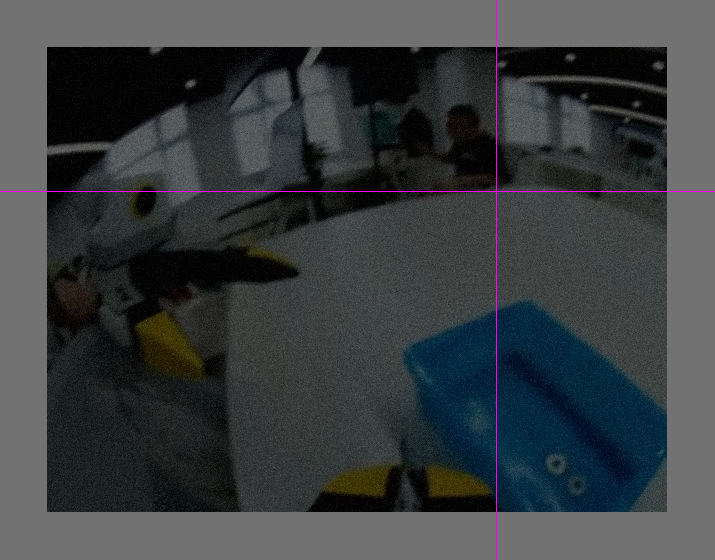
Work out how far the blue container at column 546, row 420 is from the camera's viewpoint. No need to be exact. 15 cm
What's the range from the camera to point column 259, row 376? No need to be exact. 27 cm
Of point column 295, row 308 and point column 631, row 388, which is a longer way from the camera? point column 295, row 308
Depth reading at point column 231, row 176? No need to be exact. 346 cm
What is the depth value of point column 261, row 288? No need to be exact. 45 cm
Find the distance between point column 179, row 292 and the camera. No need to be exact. 23 cm
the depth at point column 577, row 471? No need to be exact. 11 cm
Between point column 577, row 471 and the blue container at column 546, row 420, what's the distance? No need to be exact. 5 cm
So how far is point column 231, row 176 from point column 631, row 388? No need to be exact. 416 cm
